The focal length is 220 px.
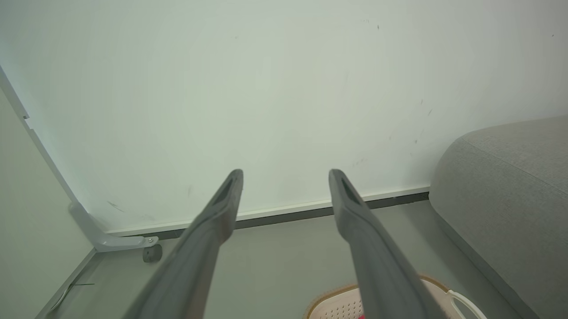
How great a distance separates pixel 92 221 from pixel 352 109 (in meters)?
0.871

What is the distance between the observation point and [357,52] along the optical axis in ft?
1.815

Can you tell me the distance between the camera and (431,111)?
0.648 metres

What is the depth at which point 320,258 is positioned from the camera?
64.7 cm

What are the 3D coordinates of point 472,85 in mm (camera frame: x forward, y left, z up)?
(619, -561, 251)

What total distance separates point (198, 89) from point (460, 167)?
2.283ft

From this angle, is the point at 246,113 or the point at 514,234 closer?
the point at 514,234

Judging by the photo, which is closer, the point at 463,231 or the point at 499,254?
the point at 499,254

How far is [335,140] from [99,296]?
2.769 feet

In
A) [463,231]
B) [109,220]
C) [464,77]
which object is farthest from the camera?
[109,220]

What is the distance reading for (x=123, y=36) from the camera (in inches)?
19.01

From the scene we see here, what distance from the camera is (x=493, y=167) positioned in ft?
1.475

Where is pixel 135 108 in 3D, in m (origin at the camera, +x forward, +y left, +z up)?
(0.562, 0.402, 0.162)

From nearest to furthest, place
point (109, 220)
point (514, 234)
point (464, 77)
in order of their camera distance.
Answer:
point (514, 234)
point (464, 77)
point (109, 220)

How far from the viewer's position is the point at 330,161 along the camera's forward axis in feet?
2.276

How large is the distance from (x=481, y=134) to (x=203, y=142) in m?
0.738

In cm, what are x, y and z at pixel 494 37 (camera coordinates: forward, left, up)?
(56.0, -58.1, 36.6)

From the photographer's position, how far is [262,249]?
70.0 cm

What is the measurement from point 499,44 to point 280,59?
2.049 ft

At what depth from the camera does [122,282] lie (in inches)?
24.84

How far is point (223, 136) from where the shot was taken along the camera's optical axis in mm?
623

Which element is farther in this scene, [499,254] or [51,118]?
[51,118]

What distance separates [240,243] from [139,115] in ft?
1.621
